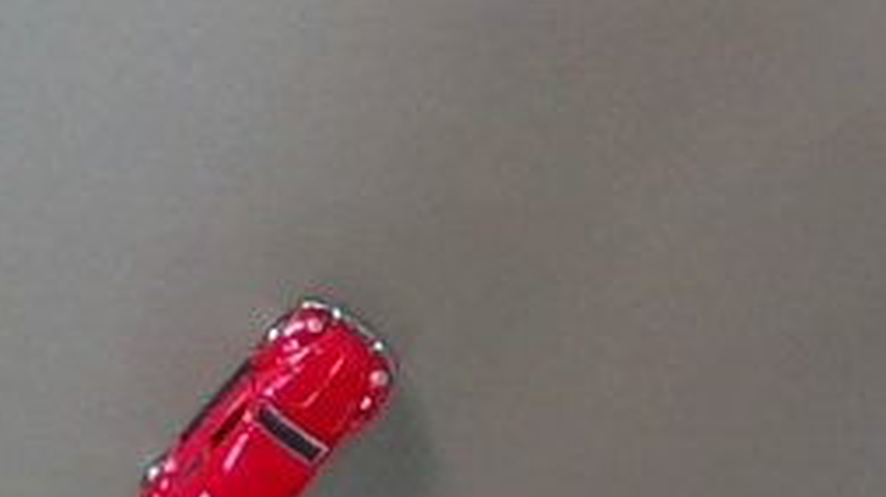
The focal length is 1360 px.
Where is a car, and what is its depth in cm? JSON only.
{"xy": [320, 372], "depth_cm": 47.2}
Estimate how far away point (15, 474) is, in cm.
50.0
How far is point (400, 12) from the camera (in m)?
0.478
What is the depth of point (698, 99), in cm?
49.7
